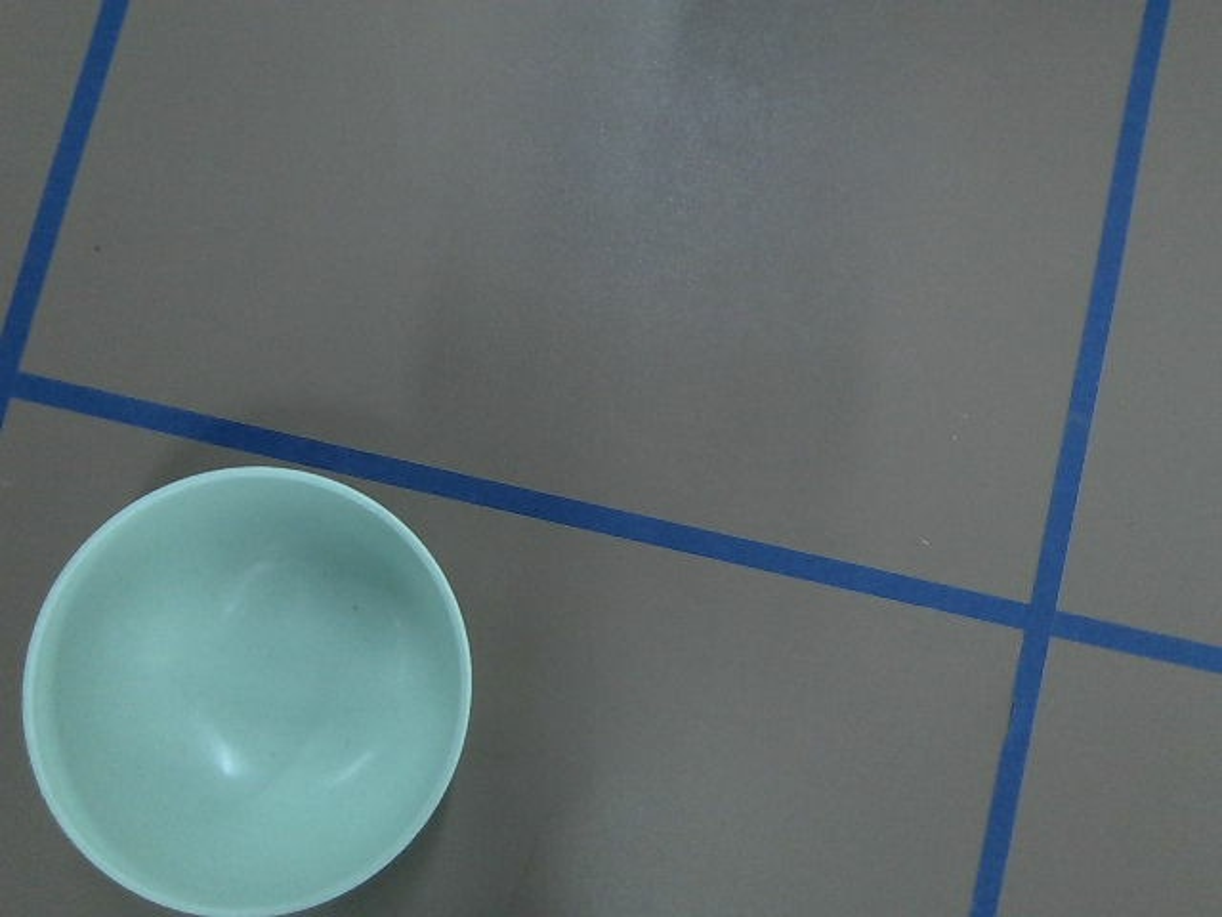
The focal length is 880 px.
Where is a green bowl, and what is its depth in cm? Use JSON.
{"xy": [249, 698], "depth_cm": 31.1}
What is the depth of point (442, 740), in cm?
28.1
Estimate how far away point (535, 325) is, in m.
0.335
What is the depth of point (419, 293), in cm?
33.4
